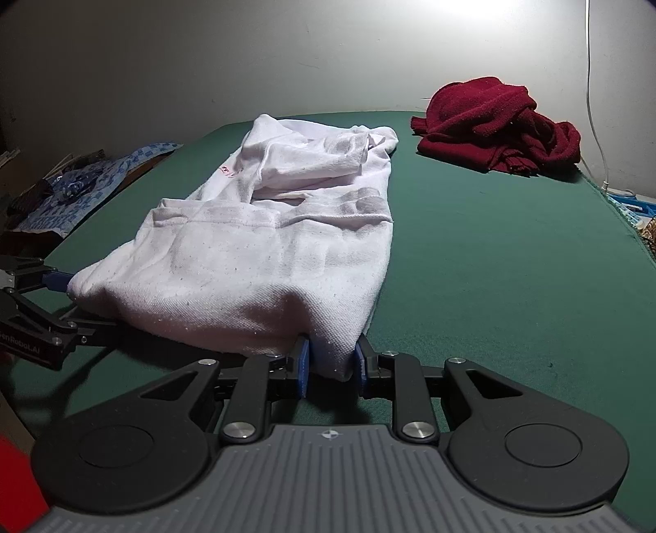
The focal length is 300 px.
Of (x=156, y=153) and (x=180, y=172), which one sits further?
(x=156, y=153)

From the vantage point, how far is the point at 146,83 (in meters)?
0.706

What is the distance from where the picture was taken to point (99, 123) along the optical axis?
81.9 cm

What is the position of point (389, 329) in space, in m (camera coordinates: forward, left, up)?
(0.181, -0.035, -0.039)

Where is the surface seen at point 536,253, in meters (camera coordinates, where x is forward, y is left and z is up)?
(0.219, -0.175, 0.011)

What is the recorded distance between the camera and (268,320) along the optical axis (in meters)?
0.143

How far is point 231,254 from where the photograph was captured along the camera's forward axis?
238 mm

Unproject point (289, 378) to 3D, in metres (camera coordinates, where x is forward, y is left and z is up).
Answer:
(0.090, 0.013, -0.035)

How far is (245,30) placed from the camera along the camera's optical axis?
1.919ft

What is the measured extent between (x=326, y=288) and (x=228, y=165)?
0.338 metres

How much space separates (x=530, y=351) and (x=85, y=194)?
0.865 m

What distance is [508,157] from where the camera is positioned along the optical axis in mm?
353

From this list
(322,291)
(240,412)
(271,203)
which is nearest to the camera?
(240,412)

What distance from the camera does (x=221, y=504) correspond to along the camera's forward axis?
0.037 meters

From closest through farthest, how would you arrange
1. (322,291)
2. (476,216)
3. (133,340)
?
(322,291) → (133,340) → (476,216)

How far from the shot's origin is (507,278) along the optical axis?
202mm

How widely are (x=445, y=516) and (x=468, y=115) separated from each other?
458 mm

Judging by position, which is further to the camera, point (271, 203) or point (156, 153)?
point (156, 153)

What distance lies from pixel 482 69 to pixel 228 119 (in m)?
0.683

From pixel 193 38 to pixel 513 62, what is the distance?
2.731 feet

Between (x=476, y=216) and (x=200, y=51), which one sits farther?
(x=200, y=51)

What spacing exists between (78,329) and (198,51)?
82.3 centimetres

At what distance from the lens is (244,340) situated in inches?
5.70
